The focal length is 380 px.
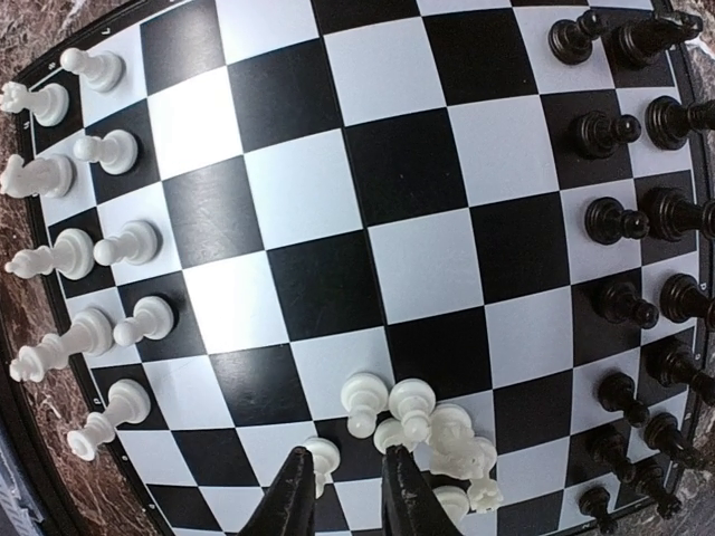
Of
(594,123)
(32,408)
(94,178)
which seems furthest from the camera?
(32,408)

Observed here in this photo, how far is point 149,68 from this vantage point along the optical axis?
0.111 m

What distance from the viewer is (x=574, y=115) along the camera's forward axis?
0.337 feet

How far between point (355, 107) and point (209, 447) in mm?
138

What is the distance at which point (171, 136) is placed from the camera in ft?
0.377

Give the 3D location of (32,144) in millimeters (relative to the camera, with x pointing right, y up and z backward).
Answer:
(-134, 53, -119)

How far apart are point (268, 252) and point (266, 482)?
9.6cm

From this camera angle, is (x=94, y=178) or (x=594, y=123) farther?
(x=94, y=178)

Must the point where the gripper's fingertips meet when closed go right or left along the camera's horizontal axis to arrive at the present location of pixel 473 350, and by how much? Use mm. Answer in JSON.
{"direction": "right", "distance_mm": 41}

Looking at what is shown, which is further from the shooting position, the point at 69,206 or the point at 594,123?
the point at 69,206

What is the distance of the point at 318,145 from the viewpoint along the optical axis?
112 mm

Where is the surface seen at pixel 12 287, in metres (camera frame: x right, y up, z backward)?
(-0.182, -0.010, -0.153)

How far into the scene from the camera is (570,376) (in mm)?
120

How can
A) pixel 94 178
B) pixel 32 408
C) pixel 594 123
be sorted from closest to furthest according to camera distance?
pixel 594 123
pixel 94 178
pixel 32 408

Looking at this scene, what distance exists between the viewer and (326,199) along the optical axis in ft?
0.377

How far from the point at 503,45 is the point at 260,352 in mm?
130

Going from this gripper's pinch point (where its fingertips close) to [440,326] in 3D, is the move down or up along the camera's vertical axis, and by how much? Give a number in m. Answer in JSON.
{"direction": "up", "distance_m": 0.033}

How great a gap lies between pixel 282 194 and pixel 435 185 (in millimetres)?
47

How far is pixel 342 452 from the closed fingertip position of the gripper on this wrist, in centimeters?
4.3

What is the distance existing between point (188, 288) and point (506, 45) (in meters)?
0.133

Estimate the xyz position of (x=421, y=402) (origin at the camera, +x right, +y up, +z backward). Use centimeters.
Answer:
(2.4, -4.3, -11.6)

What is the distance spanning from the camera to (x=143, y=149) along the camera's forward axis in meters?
0.116

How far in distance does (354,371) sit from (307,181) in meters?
0.064

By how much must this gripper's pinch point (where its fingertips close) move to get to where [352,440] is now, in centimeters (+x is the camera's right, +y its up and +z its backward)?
(0.1, -1.1, -3.7)

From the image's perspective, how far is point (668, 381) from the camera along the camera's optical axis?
10.9 centimetres

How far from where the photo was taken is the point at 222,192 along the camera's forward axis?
11.7 centimetres
